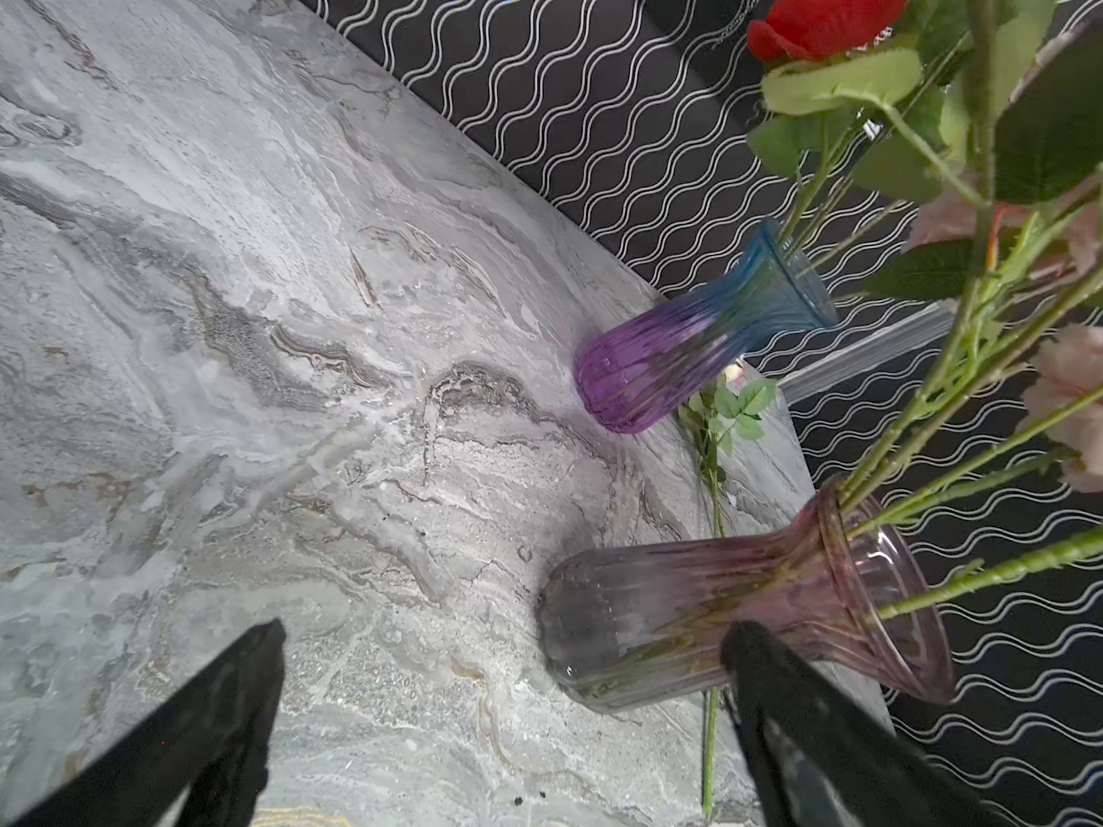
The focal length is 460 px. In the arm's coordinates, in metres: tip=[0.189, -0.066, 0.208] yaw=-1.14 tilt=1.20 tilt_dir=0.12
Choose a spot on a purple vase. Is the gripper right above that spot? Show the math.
Purple vase: at (637, 610)
Going straight down, the gripper lands at: (257, 710)
Offset right in the picture ~ 0.185 m
Offset up in the picture ~ 0.051 m
Picture right, in the arm's axes = (cos(yaw), sin(yaw)) = (cos(-1.14), sin(-1.14)) = (0.418, -0.909)
Picture up, in the arm's axes = (-sin(yaw), cos(yaw)) = (0.909, 0.418)
Move = offset right * picture right + offset up * picture up = 0.185 * (0.418, -0.909) + 0.051 * (0.909, 0.418) = (0.124, -0.147) m
Target = tip + move = (0.189, -0.066) + (0.124, -0.147) = (0.313, -0.213) m
Length of the move = sqrt(0.124**2 + (-0.147)**2) = 0.192 m
Lined up (within 0.02 m)? 0.192 >= 0.02, so no
